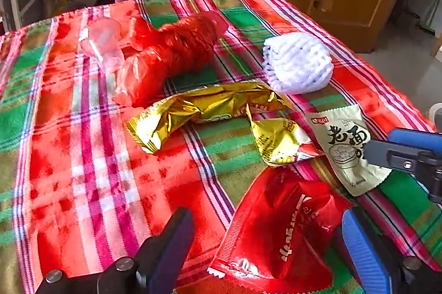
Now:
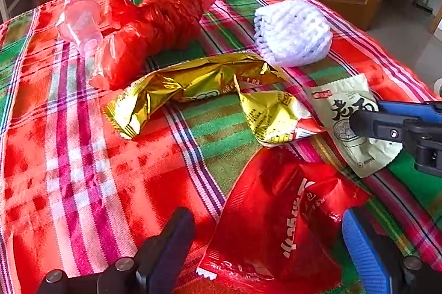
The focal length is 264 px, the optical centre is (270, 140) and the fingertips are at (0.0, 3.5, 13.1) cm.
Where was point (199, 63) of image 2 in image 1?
[215, 90]
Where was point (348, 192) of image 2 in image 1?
[339, 207]
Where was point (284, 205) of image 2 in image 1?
[283, 216]
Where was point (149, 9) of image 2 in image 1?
[168, 34]
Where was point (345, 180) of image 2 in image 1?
[338, 197]
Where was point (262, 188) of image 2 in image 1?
[265, 202]
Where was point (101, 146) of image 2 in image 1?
[125, 158]
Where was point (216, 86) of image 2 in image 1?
[229, 111]
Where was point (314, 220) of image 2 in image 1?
[309, 230]
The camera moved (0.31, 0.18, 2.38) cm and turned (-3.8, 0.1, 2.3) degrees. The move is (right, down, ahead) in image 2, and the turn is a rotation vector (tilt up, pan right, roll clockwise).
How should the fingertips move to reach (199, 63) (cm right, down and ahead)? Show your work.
In image 1: (215, 90)
Lens distortion: too large to triangulate
Depth by eye ≈ 14.7 cm
Right of the camera ≈ -4.2 cm
Down from the camera ≈ -4.6 cm
Offset = (right, down, depth) - fingertips = (-4.2, -4.6, 14.7) - (0.0, 3.5, 13.1) = (-4.2, -8.1, 1.6) cm
Between the fingers? no
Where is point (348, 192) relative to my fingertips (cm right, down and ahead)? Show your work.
In image 1: (339, 207)
Lens distortion: small
Corrected for the turn = (339, 207) rotated by (3.8, -0.1, -2.3) degrees = (340, 186)
Parallax in x = 340 - 348 = -8 px, too small to triangulate
Depth by eye ≈ 12.5 cm
Right of the camera ≈ 3.8 cm
Down from the camera ≈ 2.6 cm
Offset = (right, down, depth) - fingertips = (3.8, 2.6, 12.5) - (0.0, 3.5, 13.1) = (3.8, -0.9, -0.6) cm
Between the fingers? maybe
